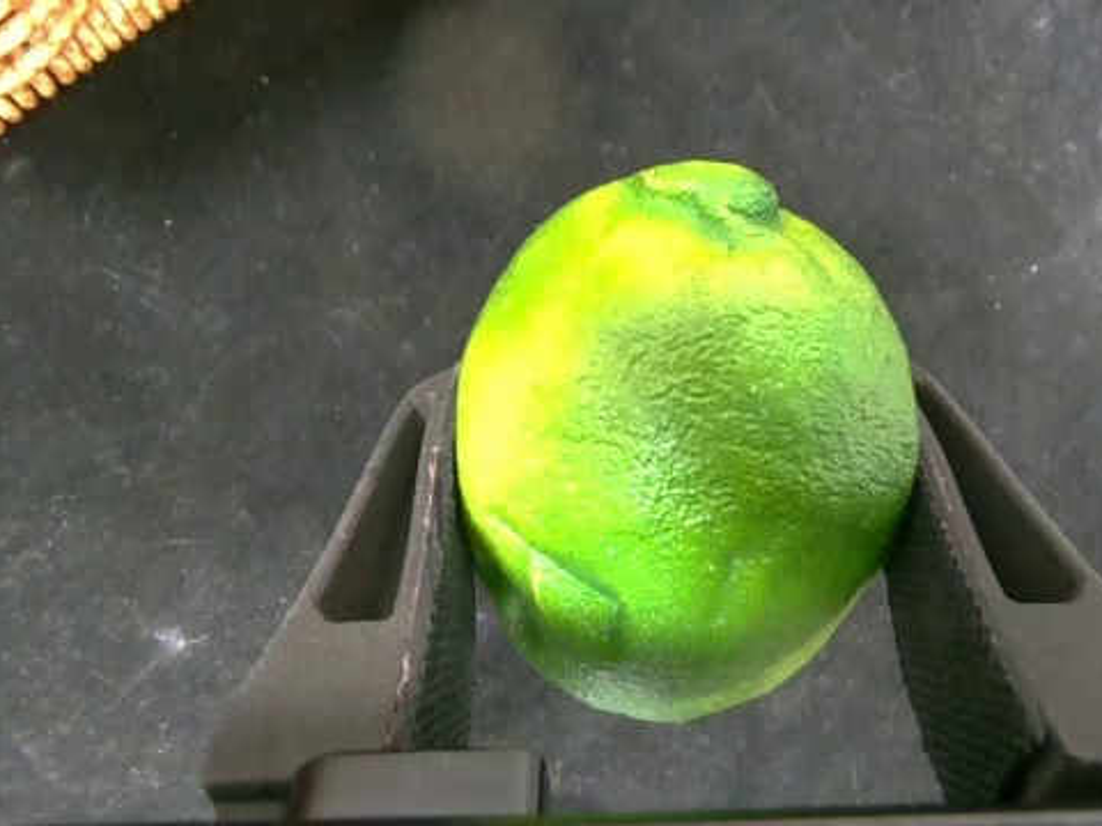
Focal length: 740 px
Give your best guess for how wide the green fruit is. Round it. -> 2 in
From the camera, how far is the green fruit? Round it. -> 3 in
